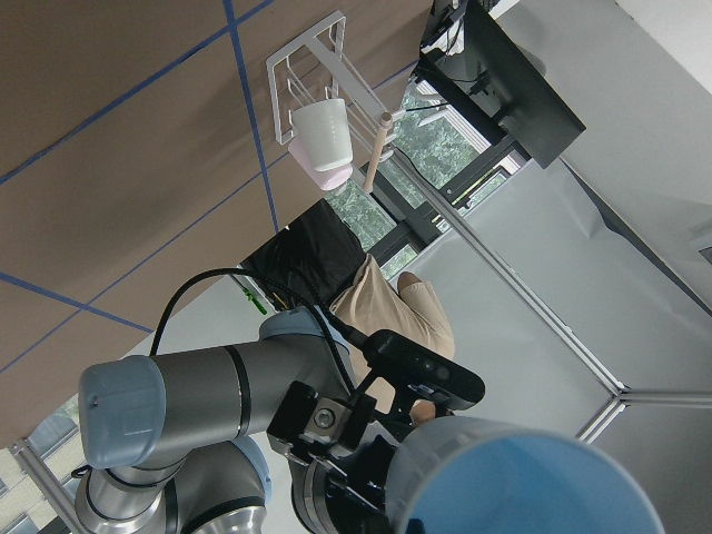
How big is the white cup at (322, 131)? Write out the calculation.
Physical size ≈ 8.7 cm
Opposite edges: (315, 102), (332, 168)
Apparent size = √((332 - 315)² + (168 - 102)²) = 68 px
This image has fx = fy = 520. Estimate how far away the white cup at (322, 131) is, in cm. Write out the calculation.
Depth = focal length · physical size / apparent size = 520 · 8.7 / 68 = 66.5 cm
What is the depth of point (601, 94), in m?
2.388
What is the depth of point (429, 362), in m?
0.364
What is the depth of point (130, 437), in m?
0.366
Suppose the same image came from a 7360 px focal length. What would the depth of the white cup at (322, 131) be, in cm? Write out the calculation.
Depth = focal length · physical size / apparent size = 7360 · 8.7 / 68 = 941.6 cm
